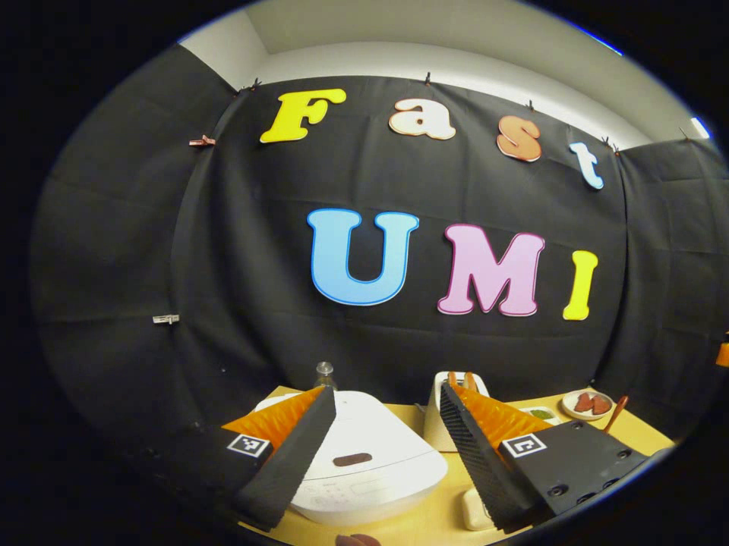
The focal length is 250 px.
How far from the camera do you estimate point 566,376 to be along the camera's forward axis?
639 mm

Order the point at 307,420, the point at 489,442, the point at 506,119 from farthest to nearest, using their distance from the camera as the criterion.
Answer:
the point at 506,119
the point at 307,420
the point at 489,442

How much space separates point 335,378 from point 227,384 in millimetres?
448

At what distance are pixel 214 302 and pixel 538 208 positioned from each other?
1.18m

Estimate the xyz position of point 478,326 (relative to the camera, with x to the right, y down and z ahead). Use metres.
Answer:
(0.350, 0.187, 0.672)

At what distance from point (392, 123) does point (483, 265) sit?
0.62 m

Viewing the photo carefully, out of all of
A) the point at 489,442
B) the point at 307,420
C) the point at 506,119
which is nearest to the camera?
the point at 489,442

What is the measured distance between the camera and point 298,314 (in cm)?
70.8

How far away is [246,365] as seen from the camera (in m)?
0.74

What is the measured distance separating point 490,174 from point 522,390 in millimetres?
877

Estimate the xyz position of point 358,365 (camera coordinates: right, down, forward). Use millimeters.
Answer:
(-24, 321, 699)

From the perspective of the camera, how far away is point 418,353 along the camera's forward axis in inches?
27.18

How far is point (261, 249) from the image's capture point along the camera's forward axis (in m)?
0.72

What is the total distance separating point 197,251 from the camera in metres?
0.73

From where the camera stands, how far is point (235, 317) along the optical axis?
2.397ft

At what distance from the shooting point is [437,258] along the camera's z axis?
688 mm

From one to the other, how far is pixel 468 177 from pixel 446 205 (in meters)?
0.14

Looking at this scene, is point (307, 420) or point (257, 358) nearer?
point (307, 420)

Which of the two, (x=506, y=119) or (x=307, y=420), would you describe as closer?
(x=307, y=420)

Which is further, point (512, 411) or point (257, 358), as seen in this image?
point (257, 358)

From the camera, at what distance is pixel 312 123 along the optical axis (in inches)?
27.65

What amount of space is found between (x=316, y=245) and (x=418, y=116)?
63.8 centimetres

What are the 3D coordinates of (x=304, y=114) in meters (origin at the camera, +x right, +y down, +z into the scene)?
(-0.240, -0.674, 0.708)
